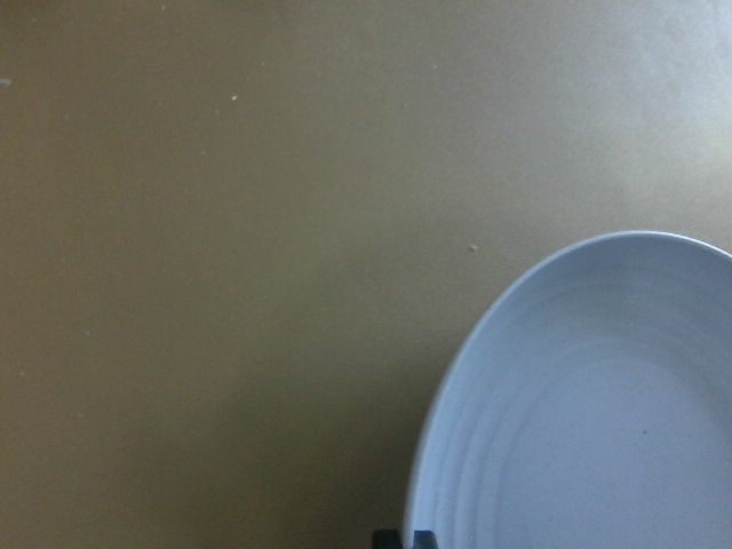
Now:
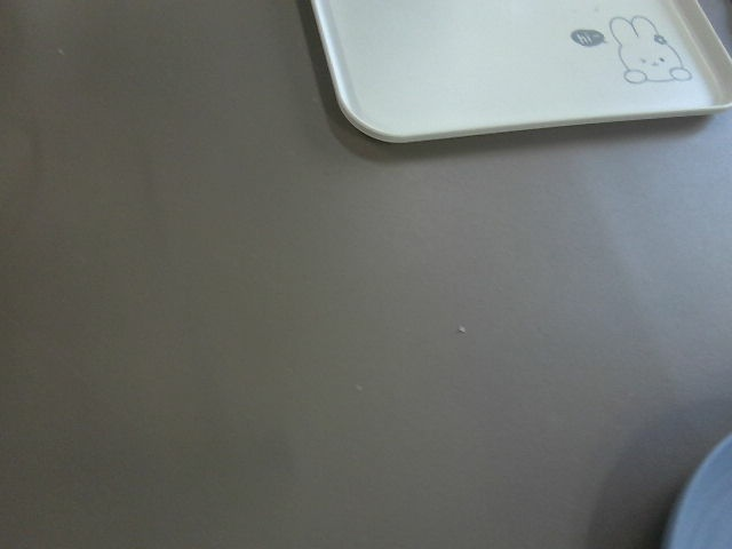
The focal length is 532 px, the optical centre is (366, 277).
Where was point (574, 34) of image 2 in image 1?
out of view
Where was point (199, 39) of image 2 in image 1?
out of view
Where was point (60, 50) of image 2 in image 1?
out of view
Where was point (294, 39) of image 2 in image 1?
out of view
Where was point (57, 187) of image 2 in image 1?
out of view
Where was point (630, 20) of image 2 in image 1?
out of view
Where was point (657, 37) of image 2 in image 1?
out of view
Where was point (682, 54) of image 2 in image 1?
out of view
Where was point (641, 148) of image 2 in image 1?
out of view
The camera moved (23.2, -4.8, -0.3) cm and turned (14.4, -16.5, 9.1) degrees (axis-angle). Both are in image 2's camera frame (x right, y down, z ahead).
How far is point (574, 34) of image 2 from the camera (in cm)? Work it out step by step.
Match in image 1: out of view, so can't triangulate
Estimated depth ≈ 43.0 cm
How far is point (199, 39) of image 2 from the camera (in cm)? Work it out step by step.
Match in image 1: out of view, so can't triangulate
Estimated depth ≈ 36.8 cm
